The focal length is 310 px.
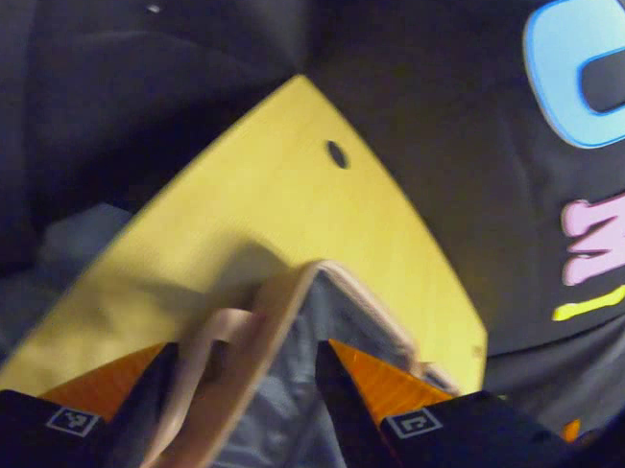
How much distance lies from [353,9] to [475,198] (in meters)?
0.446

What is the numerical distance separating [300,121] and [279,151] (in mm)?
105

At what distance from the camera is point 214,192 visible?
306 mm

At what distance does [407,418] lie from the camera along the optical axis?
74 millimetres

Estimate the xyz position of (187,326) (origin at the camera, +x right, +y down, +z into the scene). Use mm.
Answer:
(-103, 93, 238)

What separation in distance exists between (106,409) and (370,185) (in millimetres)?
558

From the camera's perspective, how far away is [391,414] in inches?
3.10

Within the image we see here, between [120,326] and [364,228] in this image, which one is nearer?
[120,326]

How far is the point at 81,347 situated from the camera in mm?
164

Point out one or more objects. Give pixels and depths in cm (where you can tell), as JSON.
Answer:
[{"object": "yellow wooden counter", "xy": [271, 218], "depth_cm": 35.7}, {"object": "suitcase lid", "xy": [252, 400]}]

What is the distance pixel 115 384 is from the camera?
8.0 centimetres

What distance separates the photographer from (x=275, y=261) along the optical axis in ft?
1.117

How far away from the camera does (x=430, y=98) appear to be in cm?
43.1

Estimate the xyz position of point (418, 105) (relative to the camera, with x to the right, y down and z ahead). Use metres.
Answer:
(0.189, -0.237, 0.458)

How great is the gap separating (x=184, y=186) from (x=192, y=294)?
12.1 centimetres

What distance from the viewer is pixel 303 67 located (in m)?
0.502

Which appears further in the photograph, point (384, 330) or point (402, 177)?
point (402, 177)

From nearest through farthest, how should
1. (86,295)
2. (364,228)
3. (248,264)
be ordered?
(86,295) < (248,264) < (364,228)
